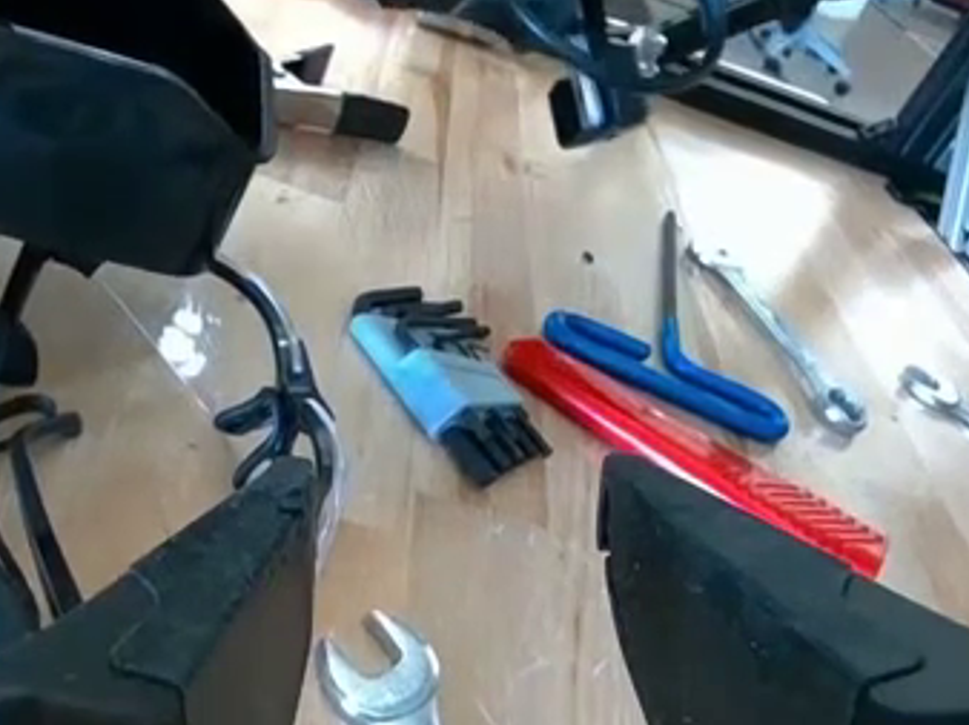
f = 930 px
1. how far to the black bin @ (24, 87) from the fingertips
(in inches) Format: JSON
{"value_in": 5.5}
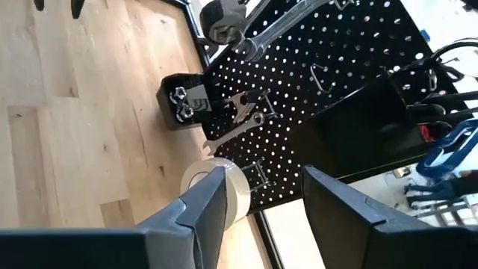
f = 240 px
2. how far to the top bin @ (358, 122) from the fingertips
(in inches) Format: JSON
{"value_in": 7.5}
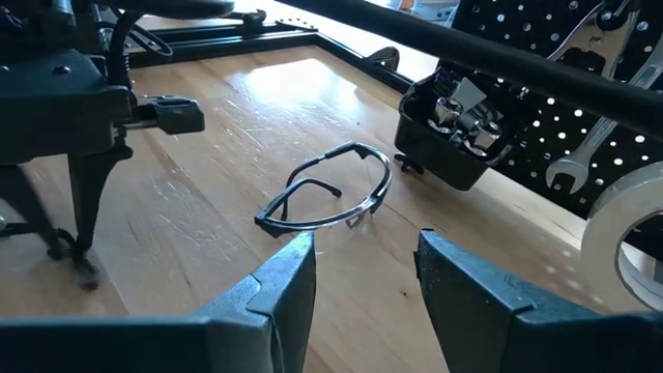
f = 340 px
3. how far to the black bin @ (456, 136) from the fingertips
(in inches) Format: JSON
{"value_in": 7.9}
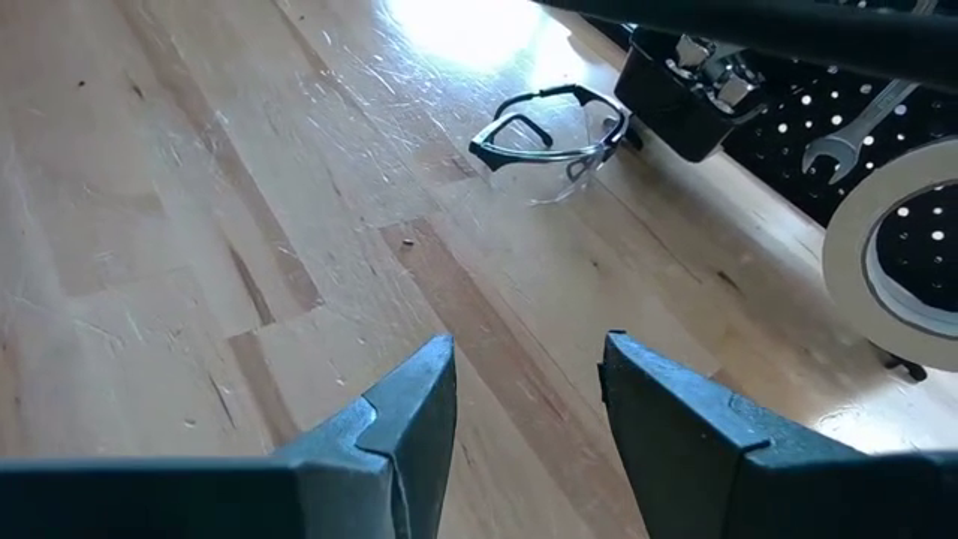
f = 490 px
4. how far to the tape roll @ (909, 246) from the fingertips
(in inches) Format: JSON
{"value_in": 15.0}
